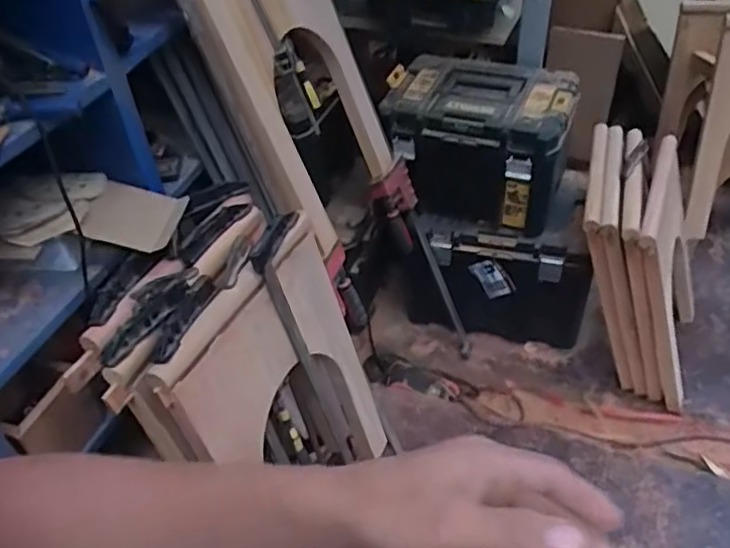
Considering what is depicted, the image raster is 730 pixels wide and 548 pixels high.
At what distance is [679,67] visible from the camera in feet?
6.134

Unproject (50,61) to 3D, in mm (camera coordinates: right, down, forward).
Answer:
(-445, -301, 905)

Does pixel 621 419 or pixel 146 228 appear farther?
pixel 621 419

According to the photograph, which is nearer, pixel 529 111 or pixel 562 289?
pixel 529 111

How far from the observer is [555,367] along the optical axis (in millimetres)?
1736

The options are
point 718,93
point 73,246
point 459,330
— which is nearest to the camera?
point 73,246

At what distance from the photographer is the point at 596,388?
1695mm

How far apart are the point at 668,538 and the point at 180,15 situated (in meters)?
1.398

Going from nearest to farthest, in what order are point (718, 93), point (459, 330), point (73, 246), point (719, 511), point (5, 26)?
point (5, 26) < point (73, 246) < point (719, 511) < point (718, 93) < point (459, 330)

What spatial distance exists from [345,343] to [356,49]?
1164 mm

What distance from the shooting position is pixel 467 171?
1555 millimetres

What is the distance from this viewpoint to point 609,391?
167.0 centimetres

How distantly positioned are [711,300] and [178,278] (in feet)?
5.289

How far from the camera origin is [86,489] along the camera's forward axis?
0.345 metres

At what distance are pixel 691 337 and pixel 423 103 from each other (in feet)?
3.322

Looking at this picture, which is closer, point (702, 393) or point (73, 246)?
point (73, 246)

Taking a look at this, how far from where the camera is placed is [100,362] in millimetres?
834

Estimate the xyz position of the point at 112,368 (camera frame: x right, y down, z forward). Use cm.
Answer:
(-32.2, 12.1, 81.6)

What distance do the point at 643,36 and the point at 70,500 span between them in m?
2.386

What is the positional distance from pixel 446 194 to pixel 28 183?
0.984 metres

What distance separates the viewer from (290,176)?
1.216m

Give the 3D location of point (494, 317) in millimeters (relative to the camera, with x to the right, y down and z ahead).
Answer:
(351, 118, 1734)

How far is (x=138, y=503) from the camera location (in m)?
0.345
